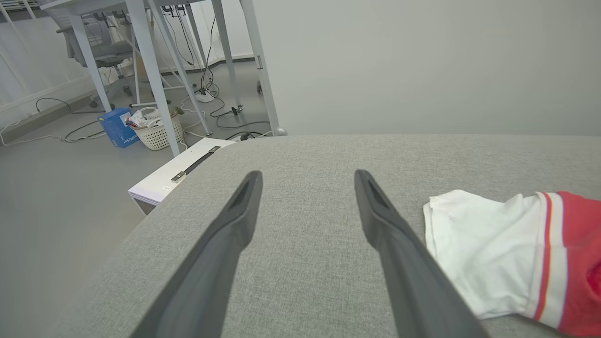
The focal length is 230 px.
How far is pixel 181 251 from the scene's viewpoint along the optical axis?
245mm

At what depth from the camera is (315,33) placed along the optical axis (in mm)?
513

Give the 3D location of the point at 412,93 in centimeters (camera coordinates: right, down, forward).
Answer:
(25.9, -17.6, 53.1)

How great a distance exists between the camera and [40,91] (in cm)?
196.9

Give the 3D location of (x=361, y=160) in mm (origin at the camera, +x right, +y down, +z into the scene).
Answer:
(84, -12, 316)

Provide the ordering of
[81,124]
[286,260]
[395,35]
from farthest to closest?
[81,124], [395,35], [286,260]

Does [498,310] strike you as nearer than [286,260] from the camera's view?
Yes

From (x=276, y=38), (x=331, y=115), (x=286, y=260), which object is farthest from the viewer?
(x=331, y=115)

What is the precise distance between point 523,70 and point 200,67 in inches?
112.67

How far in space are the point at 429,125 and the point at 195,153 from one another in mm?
726

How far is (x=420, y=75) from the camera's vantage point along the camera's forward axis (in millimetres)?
502

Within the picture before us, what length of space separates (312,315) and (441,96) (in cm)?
53.7

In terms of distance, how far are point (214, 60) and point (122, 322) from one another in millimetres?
3094

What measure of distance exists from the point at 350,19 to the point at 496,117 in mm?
390

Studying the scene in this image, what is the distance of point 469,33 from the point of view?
429mm

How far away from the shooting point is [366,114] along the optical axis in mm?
596

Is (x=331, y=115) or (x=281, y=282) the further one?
(x=331, y=115)

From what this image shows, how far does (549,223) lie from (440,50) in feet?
1.331

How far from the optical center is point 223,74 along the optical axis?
2.457m

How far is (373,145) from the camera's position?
35.4 centimetres

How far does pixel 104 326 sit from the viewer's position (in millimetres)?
193

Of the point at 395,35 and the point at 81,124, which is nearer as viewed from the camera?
the point at 395,35

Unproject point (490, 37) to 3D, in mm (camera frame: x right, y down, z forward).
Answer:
(364, -252, 425)
